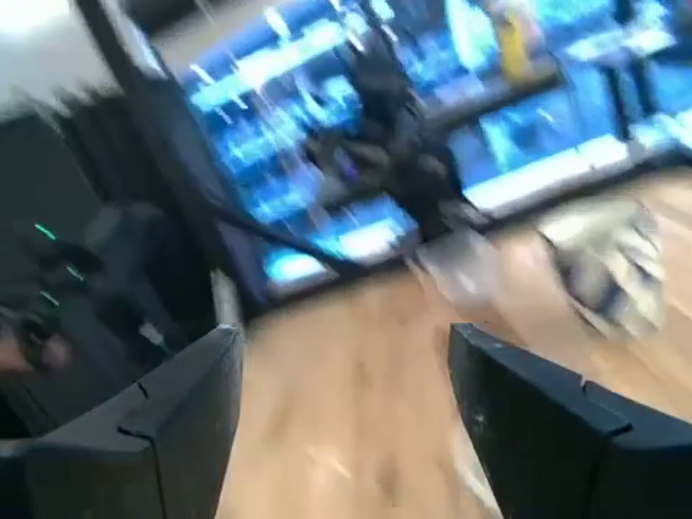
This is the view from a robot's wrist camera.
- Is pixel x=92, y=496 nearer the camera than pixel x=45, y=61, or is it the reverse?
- Pixel x=92, y=496
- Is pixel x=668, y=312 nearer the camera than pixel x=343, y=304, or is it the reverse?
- Pixel x=668, y=312
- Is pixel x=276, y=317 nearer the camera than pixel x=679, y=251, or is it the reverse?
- Pixel x=679, y=251
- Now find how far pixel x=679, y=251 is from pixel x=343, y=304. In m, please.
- 0.498 meters
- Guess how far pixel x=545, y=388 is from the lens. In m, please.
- 0.075 meters
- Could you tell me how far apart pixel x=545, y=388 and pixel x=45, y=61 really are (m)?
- 0.954 meters
